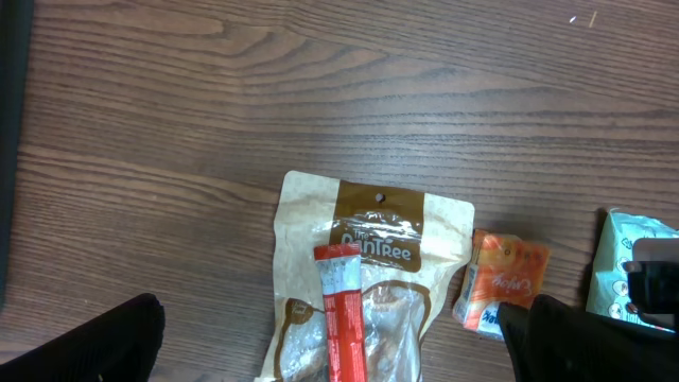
[request] Can you see if the snack bag at x=507, y=264 is left of the fingertips?
[reply] No.
[request] What forward distance along the approach axis separates the fingertips from the snack bag at x=507, y=264?
[reply] Approximately 0.136 metres.
